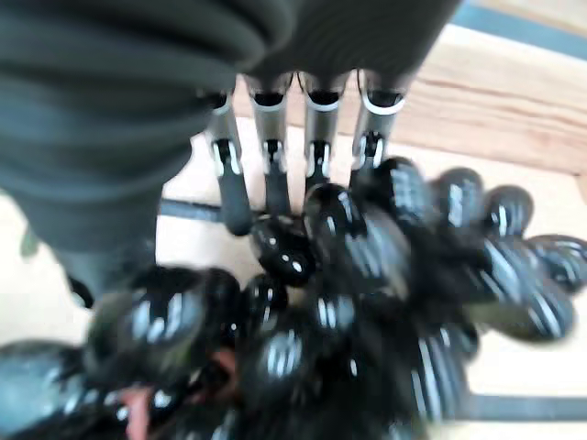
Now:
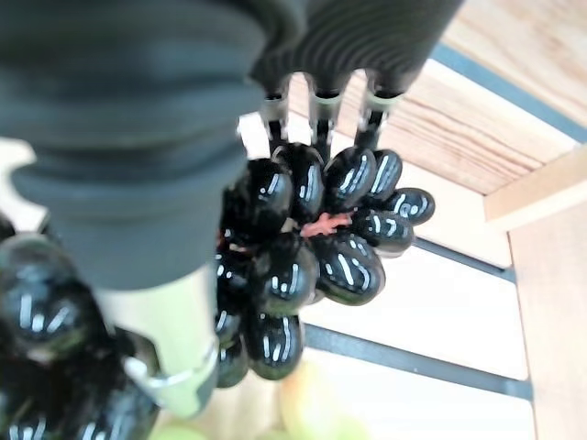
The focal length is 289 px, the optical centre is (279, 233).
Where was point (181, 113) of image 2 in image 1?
moved
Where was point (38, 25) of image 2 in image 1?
on the gripper
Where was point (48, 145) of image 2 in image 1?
on the gripper
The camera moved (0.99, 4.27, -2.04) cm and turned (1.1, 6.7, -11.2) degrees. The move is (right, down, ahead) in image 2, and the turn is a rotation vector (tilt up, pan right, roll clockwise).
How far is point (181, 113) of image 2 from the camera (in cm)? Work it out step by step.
In image 1: it moved, so can't triangulate
Depth ≈ 4.5 cm
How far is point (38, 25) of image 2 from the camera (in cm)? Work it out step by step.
In image 1: it moves with the camera, so can't triangulate
Depth ≈ 3.7 cm
